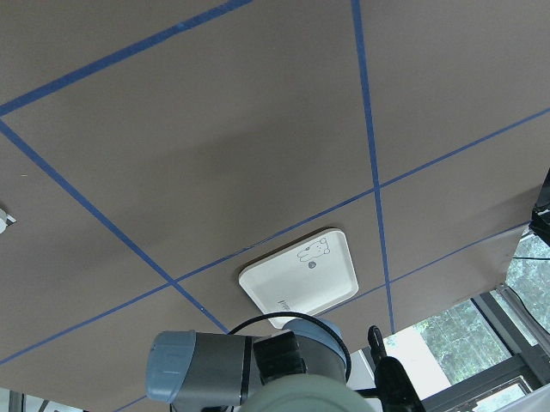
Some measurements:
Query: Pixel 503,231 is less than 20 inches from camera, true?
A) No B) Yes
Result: A) No
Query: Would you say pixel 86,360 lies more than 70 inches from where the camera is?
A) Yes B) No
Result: B) No
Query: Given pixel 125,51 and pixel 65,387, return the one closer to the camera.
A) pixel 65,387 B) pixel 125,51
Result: B) pixel 125,51
